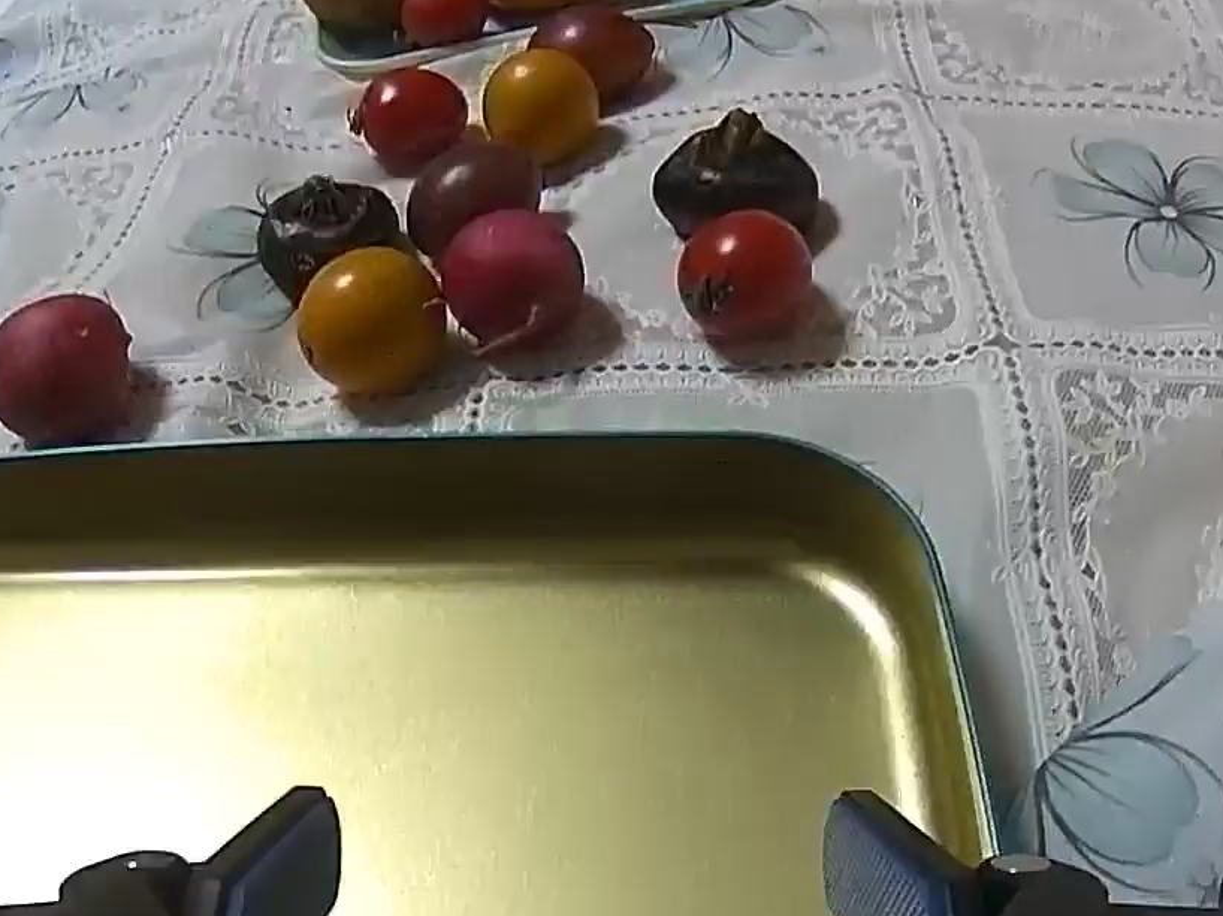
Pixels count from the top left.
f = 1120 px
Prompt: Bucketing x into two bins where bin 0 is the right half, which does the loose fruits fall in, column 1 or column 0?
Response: Column 1

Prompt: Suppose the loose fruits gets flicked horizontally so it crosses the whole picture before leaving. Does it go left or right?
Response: Right

